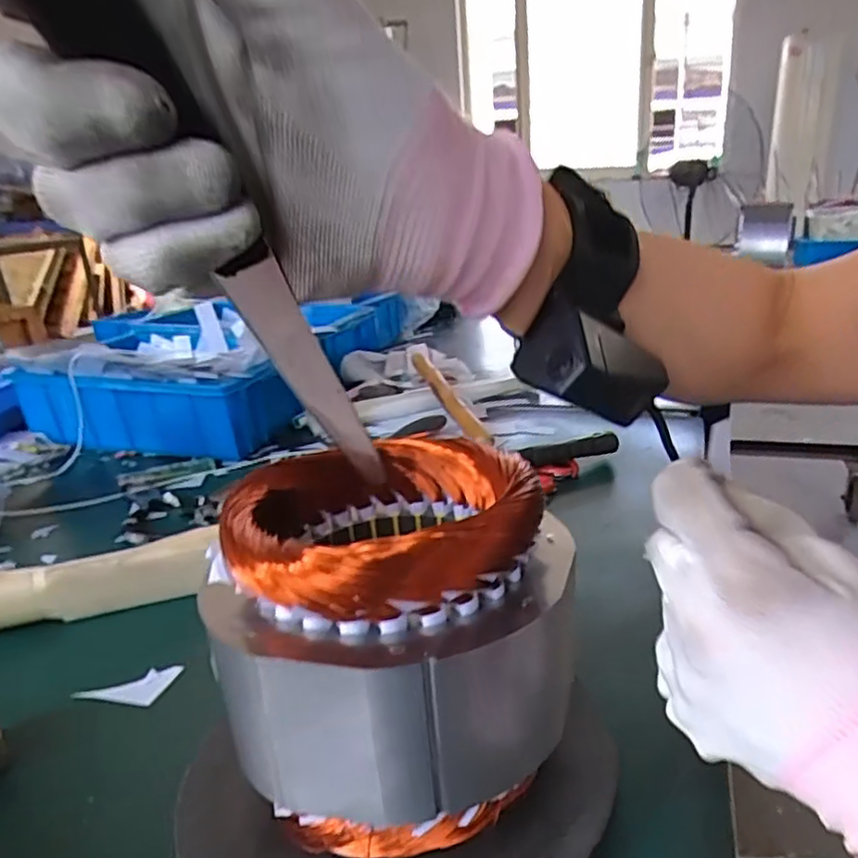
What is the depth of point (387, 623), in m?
0.23
